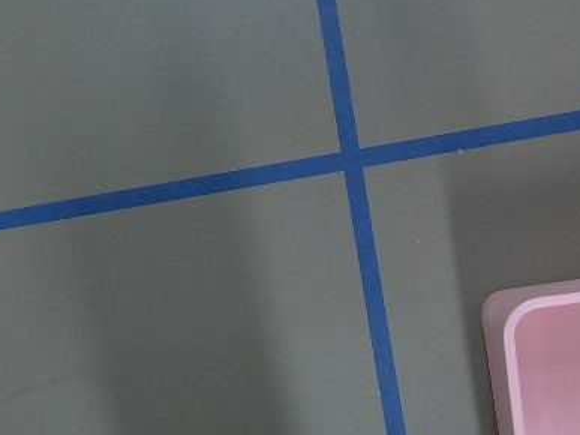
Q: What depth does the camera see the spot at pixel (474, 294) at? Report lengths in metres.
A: 0.361 metres.
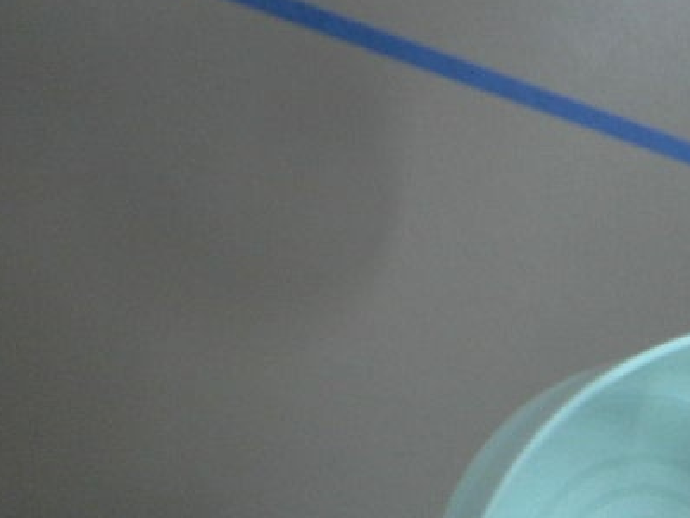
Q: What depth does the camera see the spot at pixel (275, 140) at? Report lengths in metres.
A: 0.330 metres.
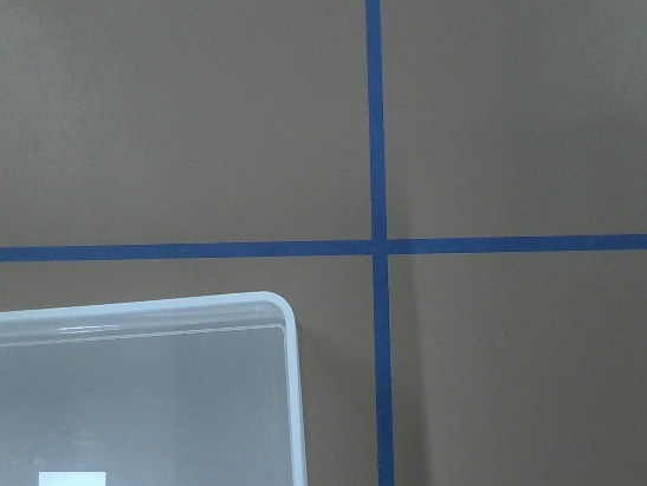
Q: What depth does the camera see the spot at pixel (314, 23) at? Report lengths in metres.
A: 0.384 metres.
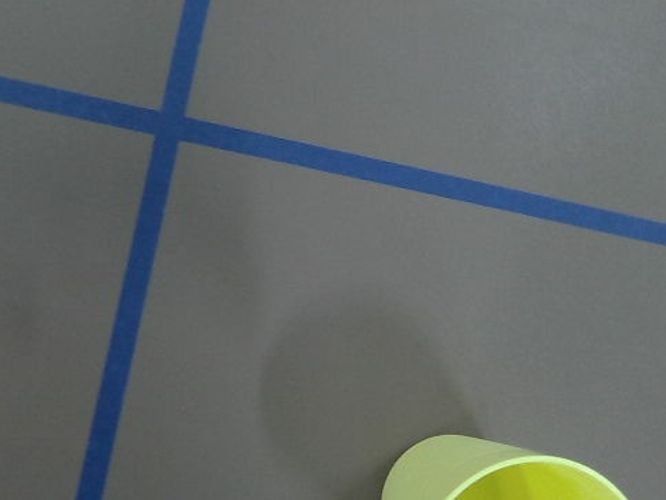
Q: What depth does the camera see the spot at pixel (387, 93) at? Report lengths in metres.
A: 0.276 metres.
